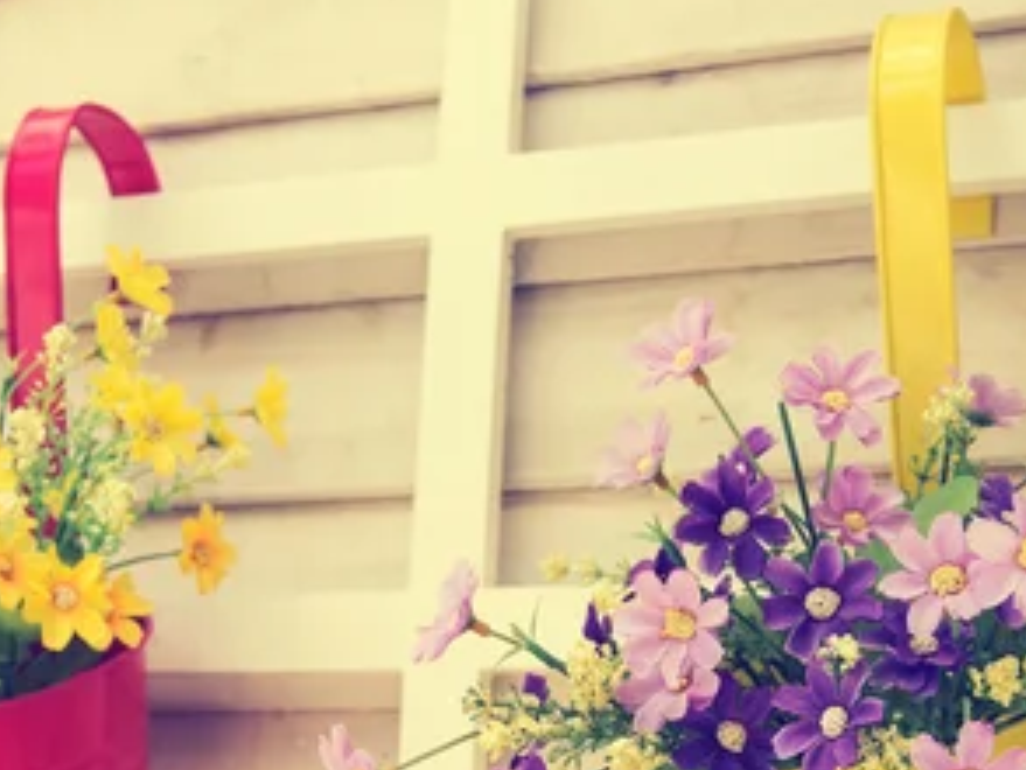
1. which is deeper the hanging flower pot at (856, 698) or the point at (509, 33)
The point at (509, 33) is further.
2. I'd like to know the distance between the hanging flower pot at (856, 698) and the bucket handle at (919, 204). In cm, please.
The distance is about 13.8 cm.
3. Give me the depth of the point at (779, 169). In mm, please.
The depth is 753 mm.
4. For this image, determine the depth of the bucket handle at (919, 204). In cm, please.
It's roughly 66.9 cm from the lens.
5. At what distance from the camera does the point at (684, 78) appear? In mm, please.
I'd say 806 mm.
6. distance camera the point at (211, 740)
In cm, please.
Maybe 79.8 cm.
